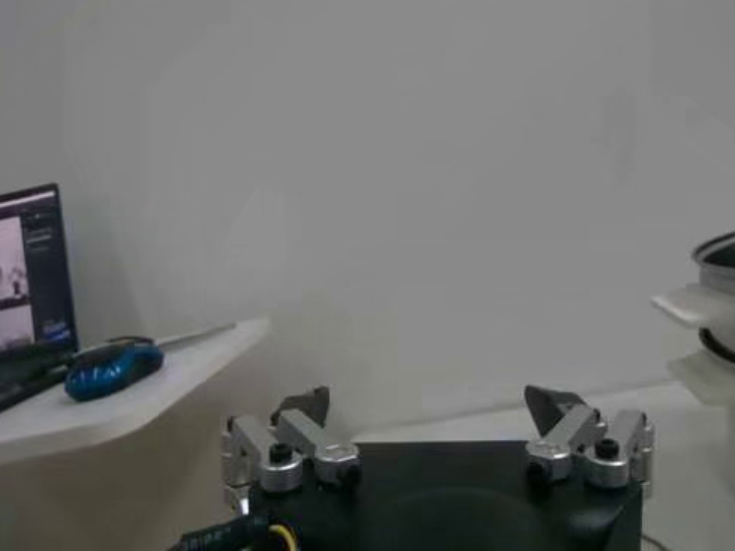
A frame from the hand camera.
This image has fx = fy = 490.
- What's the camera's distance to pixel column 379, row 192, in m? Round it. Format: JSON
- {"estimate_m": 0.70}
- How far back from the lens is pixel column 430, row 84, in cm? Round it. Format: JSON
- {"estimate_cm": 66}
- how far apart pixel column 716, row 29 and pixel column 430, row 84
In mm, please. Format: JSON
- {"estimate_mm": 364}
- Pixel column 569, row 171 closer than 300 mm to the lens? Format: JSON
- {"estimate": false}
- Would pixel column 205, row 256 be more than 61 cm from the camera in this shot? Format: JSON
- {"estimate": true}
